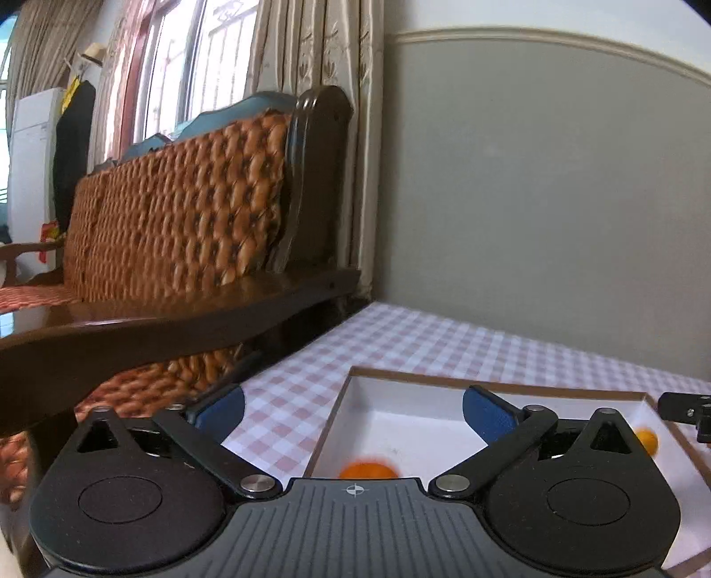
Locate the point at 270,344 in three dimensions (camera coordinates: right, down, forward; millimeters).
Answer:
(-128, 56, 488)

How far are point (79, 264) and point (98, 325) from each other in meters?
1.201

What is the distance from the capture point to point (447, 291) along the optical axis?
59.1cm

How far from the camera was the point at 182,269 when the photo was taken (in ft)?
1.898

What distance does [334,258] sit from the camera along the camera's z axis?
61.3 centimetres

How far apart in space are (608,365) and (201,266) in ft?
2.300

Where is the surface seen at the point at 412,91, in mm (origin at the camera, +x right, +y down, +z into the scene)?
(105, -401, 520)

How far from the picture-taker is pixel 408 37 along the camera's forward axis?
484mm

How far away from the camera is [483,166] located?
0.500m

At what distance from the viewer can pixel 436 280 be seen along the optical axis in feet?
1.959

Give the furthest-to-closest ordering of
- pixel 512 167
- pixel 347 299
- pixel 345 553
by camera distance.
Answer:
pixel 347 299 > pixel 512 167 > pixel 345 553

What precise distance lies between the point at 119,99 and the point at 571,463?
192.6cm

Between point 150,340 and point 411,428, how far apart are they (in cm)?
24.5

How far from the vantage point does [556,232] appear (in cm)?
46.4

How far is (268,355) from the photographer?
1.625 feet

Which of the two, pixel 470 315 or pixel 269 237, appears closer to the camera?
pixel 269 237

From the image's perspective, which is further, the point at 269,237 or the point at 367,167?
the point at 367,167

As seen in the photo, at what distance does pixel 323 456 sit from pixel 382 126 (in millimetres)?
579

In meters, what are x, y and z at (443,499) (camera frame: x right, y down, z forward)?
(0.018, 0.039, 0.057)

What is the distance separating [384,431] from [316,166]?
1.362ft

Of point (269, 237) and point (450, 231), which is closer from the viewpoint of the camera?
point (269, 237)

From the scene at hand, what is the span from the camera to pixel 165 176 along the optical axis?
0.669 metres

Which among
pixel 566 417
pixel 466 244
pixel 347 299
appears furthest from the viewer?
pixel 347 299
